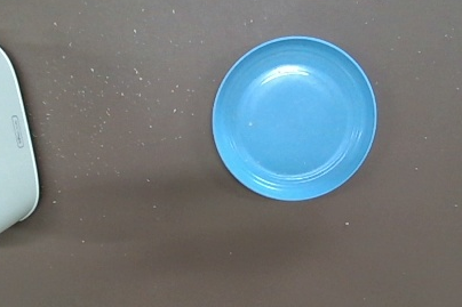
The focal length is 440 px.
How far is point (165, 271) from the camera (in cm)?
60.4
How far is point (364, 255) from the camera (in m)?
0.600
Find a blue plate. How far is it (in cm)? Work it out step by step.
Pixel: (295, 111)
Opposite edges: (295, 37), (295, 200)
Span in pixels = 200 - 37 = 163 px
Physical span ≈ 19.7 cm
Distance = focal length * physical span / span in pixels = 440 * 19.7 / 163 = 53.2 cm
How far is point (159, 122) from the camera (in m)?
0.556
